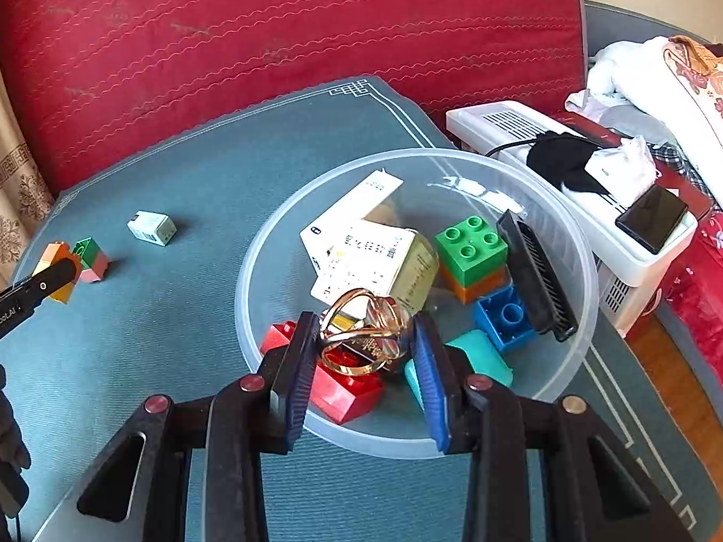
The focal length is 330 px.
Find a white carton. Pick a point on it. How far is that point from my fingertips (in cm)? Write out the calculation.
Where the fingertips would meet: at (366, 328), depth ≈ 12.9 cm
White carton: at (389, 261), depth ≈ 16.0 cm
Ahead = object depth − fingertip depth = 16.0 − 12.9 = 3.1 cm
Right of the fingertips ≈ 1.2 cm
Down from the fingertips ≈ -2.5 cm
Total distance = √(ahead² + right² + down²) = √(3.1² + 1.2² + (-2.5)²) = 4.2 cm
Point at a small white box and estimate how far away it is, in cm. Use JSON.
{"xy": [153, 227], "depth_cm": 28.6}
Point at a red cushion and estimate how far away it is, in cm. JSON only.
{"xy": [153, 5], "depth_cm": 43.9}
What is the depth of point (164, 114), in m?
0.577
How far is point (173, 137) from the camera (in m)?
0.551
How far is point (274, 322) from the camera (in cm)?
19.6
